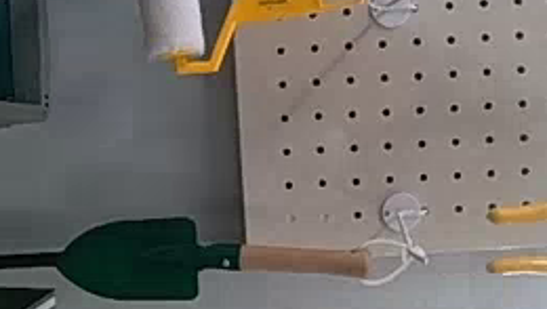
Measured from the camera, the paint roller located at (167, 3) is 29.6cm away.
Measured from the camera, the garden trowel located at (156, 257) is 31.8cm away.
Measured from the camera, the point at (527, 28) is 37.6cm away.
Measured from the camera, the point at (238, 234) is 43.7cm away.
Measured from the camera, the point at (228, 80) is 42.1cm away.
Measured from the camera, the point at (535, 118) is 38.4cm away.
